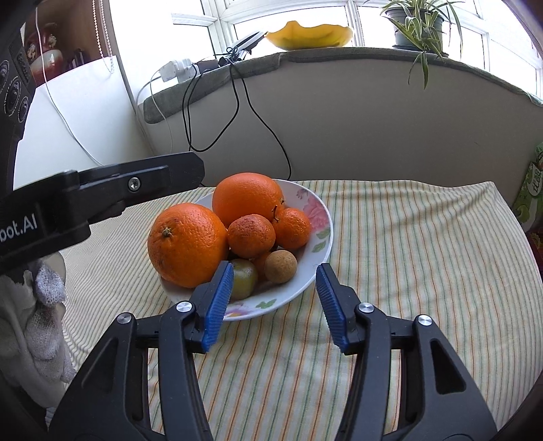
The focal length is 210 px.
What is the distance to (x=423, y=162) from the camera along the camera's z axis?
1.197 ft

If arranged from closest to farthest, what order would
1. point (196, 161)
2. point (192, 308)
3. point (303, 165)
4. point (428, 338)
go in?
point (428, 338) → point (192, 308) → point (196, 161) → point (303, 165)

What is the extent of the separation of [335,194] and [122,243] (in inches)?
13.20

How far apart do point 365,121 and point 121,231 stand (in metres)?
0.508

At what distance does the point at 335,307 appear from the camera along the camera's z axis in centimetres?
7.8

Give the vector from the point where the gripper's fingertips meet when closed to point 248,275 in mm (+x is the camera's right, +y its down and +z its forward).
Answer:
(-20, 10, 26)

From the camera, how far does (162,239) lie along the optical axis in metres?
0.145

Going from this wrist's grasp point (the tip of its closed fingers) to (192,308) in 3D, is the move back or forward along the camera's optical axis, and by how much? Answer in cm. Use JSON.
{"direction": "back", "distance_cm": 5.3}

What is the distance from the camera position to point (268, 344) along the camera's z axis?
0.138m

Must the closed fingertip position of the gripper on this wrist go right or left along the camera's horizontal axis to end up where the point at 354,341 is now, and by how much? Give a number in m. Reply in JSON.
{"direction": "right", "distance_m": 0.028}

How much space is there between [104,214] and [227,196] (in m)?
0.131

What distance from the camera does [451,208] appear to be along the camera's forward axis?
18.2 cm

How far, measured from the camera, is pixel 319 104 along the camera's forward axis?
36.4 centimetres

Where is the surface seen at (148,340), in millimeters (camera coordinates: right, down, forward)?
(-50, 50, 62)

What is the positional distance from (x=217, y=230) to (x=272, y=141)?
337 mm

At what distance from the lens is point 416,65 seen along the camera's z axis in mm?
240

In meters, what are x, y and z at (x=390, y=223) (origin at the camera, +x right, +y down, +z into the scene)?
(0.125, 0.008, 0.199)

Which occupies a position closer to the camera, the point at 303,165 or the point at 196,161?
the point at 196,161

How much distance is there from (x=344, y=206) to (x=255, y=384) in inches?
8.03

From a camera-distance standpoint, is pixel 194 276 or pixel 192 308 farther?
pixel 194 276

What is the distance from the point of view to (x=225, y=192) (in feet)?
0.633

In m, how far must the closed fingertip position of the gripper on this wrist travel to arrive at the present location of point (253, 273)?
0.035

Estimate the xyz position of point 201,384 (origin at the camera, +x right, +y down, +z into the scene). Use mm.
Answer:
(-56, 132, 116)

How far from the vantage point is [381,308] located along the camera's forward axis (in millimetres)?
138

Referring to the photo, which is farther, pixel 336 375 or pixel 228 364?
pixel 228 364

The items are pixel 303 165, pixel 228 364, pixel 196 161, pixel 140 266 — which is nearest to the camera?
pixel 196 161

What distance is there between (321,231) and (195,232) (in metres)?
0.105
